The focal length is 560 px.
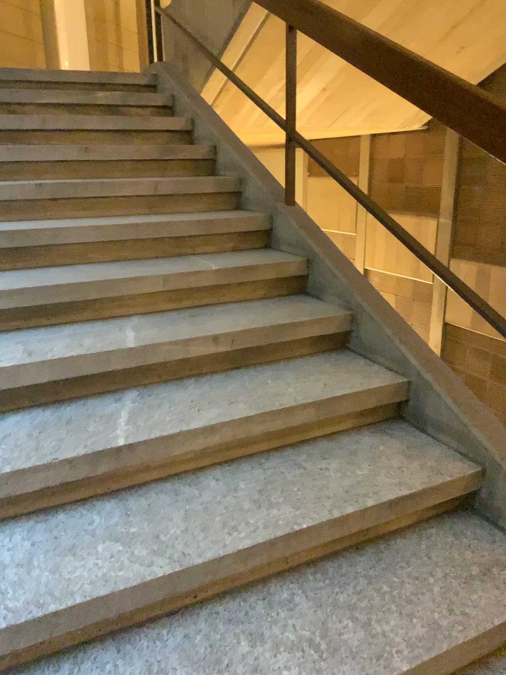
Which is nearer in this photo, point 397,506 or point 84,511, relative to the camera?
point 84,511

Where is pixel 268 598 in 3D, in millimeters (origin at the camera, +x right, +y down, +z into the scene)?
(40, 634, 1324)

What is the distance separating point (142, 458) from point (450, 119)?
1262 millimetres

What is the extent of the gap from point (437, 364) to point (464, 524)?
0.51m

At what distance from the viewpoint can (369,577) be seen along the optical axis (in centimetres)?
139

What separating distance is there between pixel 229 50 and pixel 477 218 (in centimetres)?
254

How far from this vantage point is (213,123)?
311 cm

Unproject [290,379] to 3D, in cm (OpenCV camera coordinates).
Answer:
(12, 16, 184)

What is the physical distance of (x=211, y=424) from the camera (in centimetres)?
157

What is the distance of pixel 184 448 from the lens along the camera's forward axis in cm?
154

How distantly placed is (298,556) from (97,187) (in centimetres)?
185

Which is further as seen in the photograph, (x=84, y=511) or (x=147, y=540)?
(x=84, y=511)

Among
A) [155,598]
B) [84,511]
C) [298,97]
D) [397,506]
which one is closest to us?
[155,598]

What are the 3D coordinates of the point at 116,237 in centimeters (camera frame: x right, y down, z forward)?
(-56, -38, 230)

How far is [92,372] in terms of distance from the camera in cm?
172

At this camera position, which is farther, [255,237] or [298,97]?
[298,97]

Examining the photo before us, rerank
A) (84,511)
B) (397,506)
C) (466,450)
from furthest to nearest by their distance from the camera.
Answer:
(466,450) > (397,506) > (84,511)

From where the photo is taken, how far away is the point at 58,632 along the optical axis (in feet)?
3.77

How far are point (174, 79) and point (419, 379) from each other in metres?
2.66

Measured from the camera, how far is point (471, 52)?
3.86 metres

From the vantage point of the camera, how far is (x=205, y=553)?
1271 millimetres

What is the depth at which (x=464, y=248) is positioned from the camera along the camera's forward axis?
189 inches

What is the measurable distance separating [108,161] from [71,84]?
87 centimetres
